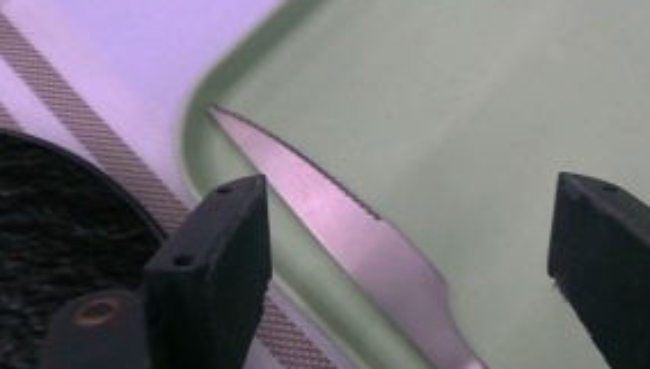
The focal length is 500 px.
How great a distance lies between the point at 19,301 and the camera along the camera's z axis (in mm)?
163

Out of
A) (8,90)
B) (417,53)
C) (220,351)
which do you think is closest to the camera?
(220,351)

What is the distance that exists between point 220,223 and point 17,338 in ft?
0.392

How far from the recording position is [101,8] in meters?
0.205

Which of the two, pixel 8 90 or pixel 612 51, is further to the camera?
pixel 8 90

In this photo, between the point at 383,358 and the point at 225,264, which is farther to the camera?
the point at 383,358

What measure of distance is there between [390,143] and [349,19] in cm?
5.2

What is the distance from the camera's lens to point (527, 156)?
6.40 inches

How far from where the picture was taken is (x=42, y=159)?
164mm

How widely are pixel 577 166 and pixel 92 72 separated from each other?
181mm

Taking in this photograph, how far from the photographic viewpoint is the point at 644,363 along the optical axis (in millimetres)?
70

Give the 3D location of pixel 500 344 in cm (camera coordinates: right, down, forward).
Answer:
(5.4, 4.9, 14.9)

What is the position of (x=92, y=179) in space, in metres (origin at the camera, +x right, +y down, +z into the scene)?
(-0.071, -0.001, 0.159)

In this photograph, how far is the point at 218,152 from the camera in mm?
178

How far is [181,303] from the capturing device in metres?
0.068

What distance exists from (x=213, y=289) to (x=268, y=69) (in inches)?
5.07

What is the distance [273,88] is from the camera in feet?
0.600

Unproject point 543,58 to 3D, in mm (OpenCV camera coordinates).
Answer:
(78, -45, 170)

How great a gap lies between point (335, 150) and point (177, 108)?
0.202 feet

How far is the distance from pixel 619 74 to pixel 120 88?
0.182 metres

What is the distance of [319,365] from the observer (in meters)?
0.155

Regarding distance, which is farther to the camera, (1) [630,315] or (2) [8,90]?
(2) [8,90]

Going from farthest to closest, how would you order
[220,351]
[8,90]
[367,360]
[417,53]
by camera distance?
1. [8,90]
2. [417,53]
3. [367,360]
4. [220,351]
